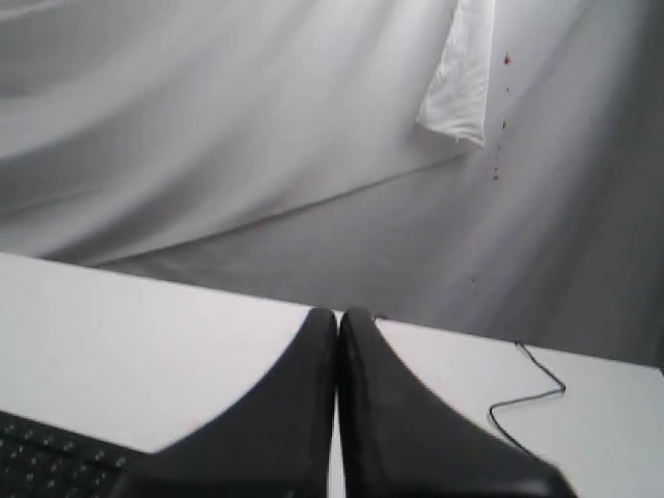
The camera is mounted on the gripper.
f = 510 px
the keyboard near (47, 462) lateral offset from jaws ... left 21 centimeters
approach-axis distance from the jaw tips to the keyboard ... 20 centimeters
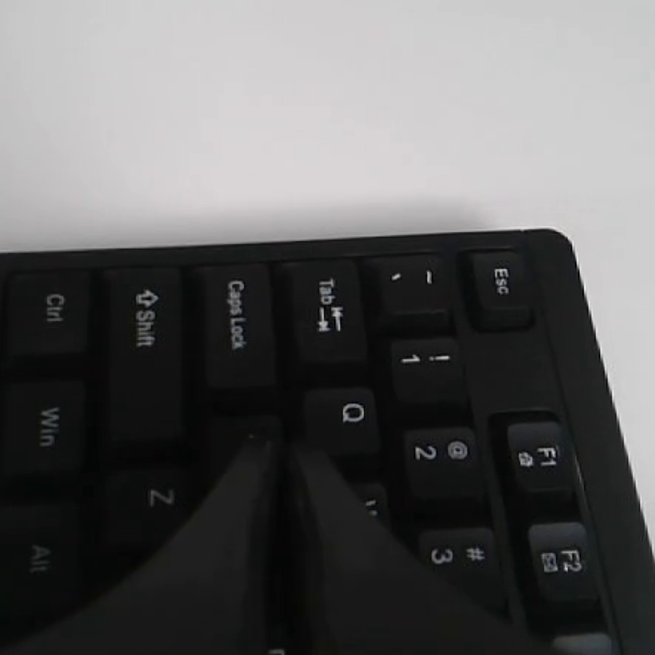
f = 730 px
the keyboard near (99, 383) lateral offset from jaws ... left 4 centimeters
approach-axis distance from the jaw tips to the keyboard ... 3 centimeters
